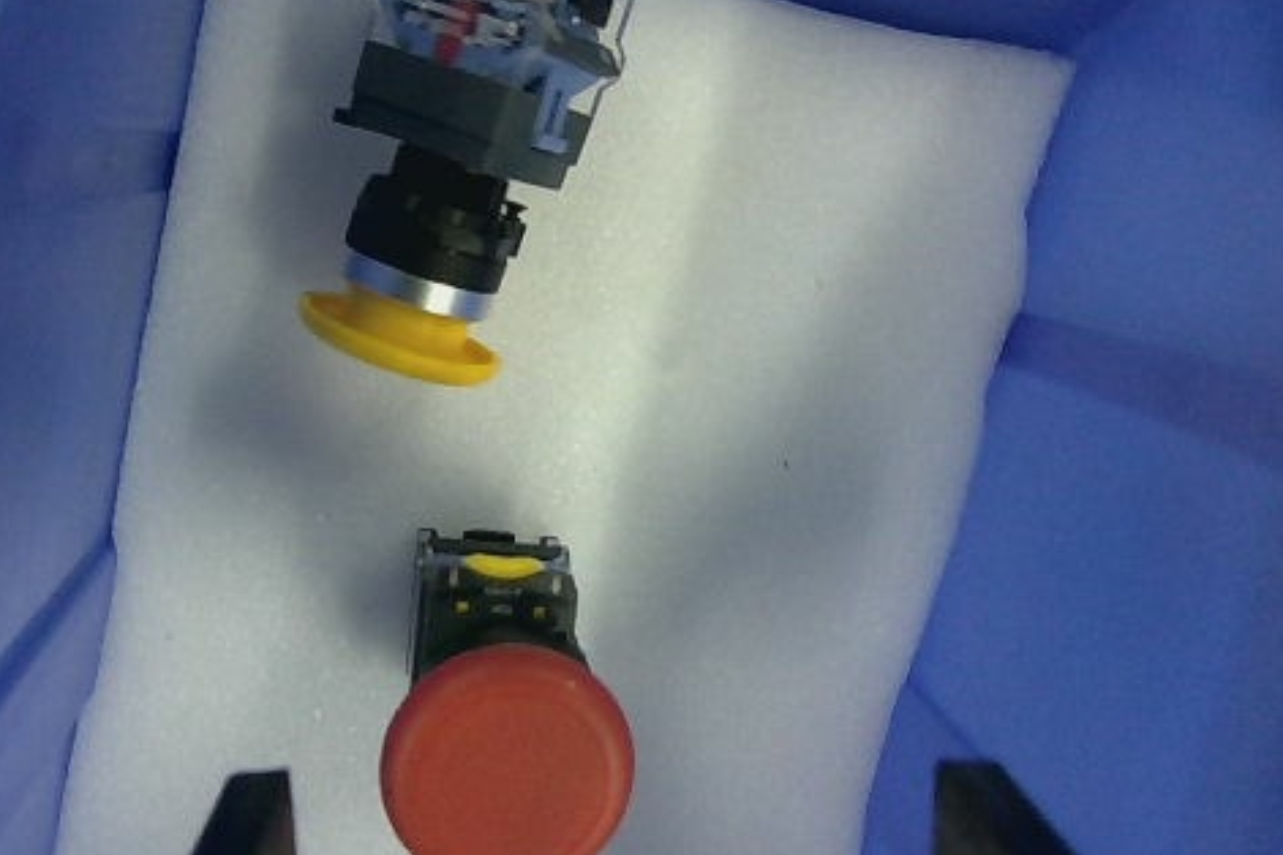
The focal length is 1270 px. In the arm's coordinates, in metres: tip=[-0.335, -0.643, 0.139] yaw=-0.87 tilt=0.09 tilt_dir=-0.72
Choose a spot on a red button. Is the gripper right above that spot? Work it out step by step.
Red button: at (505, 752)
Where the gripper would land: (577, 726)
Offset right in the picture: about -0.011 m
Offset up in the picture: about -0.004 m
Picture right, in the arm's axes = (cos(yaw), sin(yaw)) = (cos(-0.87), sin(-0.87)) = (0.645, -0.764)
Picture up, in the arm's axes = (-sin(yaw), cos(yaw)) = (0.764, 0.645)
Move = offset right * picture right + offset up * picture up = -0.011 * (0.645, -0.764) + (-0.004) * (0.764, 0.645) = (-0.010, 0.006) m
New position = tip + move = (-0.335, -0.643) + (-0.010, 0.006) = (-0.345, -0.637) m
Length of the move = sqrt((-0.010)^2 + 0.006^2) = 0.012 m
Lined up (within 0.02 m)? 0.012 < 0.02, so yes
